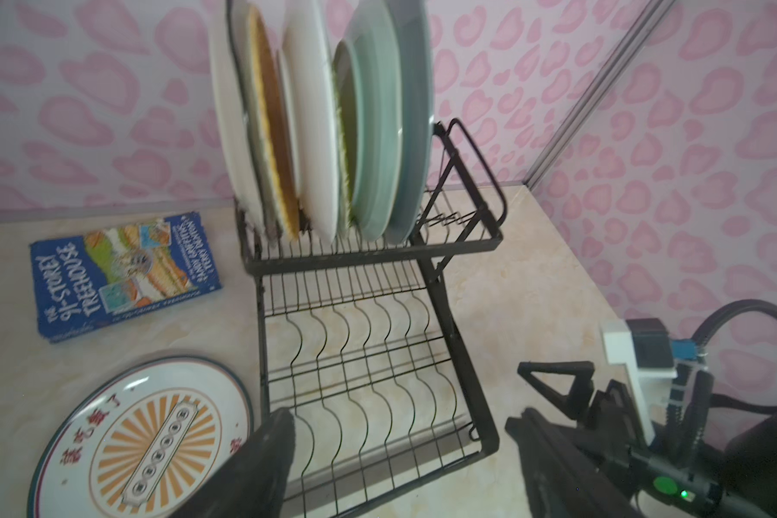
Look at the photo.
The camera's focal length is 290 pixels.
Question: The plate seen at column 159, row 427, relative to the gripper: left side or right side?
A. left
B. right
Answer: A. left

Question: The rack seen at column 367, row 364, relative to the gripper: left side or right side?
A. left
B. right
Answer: A. left

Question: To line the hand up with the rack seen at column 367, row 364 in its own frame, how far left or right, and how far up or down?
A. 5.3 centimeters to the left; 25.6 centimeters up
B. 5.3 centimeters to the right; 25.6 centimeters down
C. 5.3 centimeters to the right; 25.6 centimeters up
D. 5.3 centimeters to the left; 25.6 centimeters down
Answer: D. 5.3 centimeters to the left; 25.6 centimeters down

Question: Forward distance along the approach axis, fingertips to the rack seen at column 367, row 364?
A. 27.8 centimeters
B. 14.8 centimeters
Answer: A. 27.8 centimeters

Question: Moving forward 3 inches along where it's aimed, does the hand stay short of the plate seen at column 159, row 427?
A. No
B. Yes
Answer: B. Yes

